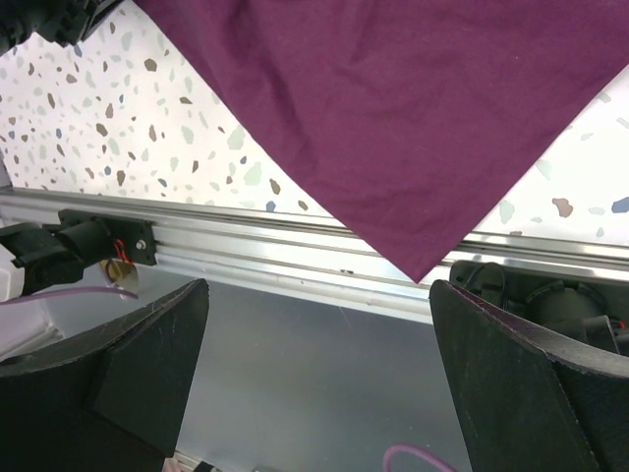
**Question:** The surface at x=544, y=21 closer than 20 centimeters to the lens? Yes or no?
**Answer:** no

**Question:** In terms of depth, which comes first from the camera: the surface at x=313, y=87 or the surface at x=506, y=73? Reply in plain English.
**Answer:** Of the surface at x=313, y=87 and the surface at x=506, y=73, the camera is closer to the surface at x=506, y=73.

**Question:** between the surface at x=425, y=361 and the surface at x=124, y=243 which is further from camera
Reply in plain English.
**Answer:** Ranking the surface at x=425, y=361 and the surface at x=124, y=243 by depth, the farther comes out as the surface at x=124, y=243.

**Question:** In this picture, how far from the camera is the surface at x=396, y=142? A rough figure will do. Reply in plain English.
**Answer:** By my estimate, the surface at x=396, y=142 is 36 centimeters from the camera.

**Question:** What's the range from the camera to the surface at x=344, y=417? A rough figure will do. Reply in plain English.
**Answer:** The z-distance from the camera to the surface at x=344, y=417 is 53 centimeters.

